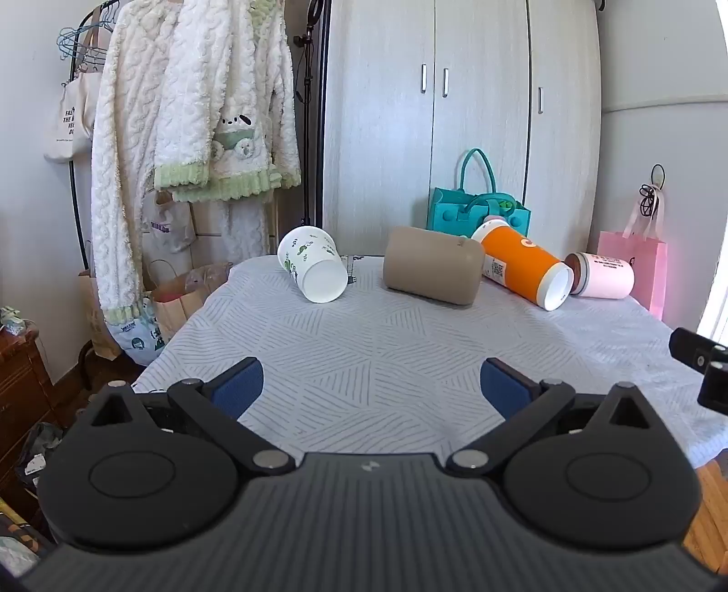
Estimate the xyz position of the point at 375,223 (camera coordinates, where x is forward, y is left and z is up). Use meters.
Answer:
(1.112, -0.024, 0.189)

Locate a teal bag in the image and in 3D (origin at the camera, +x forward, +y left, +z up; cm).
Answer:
(477,204), at (91.4, -31.0, 21.6)

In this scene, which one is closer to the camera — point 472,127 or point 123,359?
point 472,127

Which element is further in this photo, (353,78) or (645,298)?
(353,78)

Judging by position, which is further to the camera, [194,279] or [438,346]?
[194,279]

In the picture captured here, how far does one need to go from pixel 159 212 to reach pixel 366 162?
0.770 m

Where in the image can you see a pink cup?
(601,275)

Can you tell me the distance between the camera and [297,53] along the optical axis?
1.136 meters

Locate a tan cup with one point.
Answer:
(432, 264)

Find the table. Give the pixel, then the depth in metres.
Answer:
(364, 355), 0.283 metres

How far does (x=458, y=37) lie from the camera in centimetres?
88.7

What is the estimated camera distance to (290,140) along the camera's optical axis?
3.096ft

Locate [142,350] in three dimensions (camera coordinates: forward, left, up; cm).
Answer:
(99.1, 79.6, -24.8)

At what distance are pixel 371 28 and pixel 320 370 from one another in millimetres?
1069

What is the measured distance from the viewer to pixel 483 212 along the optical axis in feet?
2.959

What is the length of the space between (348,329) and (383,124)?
2.841 feet

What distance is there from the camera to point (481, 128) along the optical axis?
1.010 metres

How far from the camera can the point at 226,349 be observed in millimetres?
275

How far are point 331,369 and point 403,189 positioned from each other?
0.905 meters

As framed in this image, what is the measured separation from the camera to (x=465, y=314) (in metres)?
0.365

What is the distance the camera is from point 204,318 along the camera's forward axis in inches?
12.35
